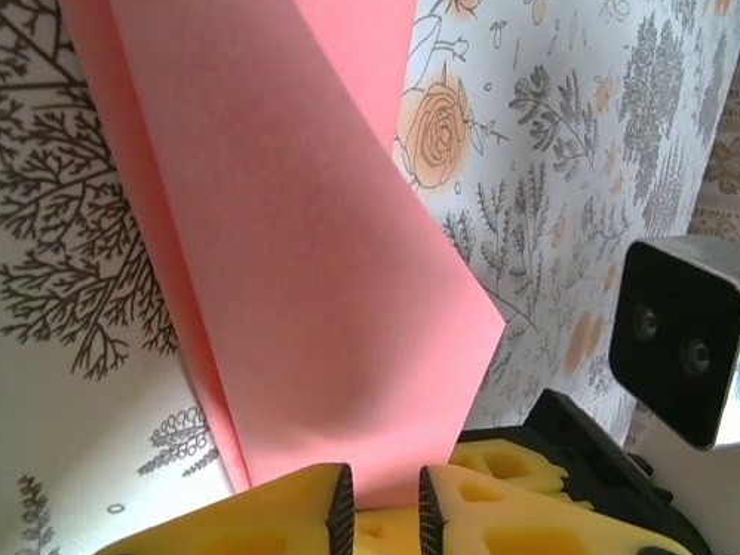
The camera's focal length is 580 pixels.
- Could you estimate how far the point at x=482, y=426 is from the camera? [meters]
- Roughly 0.234 m
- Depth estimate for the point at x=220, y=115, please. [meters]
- Roughly 0.077 m
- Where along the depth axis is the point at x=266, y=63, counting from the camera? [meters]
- Roughly 0.075 m
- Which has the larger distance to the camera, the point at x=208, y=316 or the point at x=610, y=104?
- The point at x=610, y=104
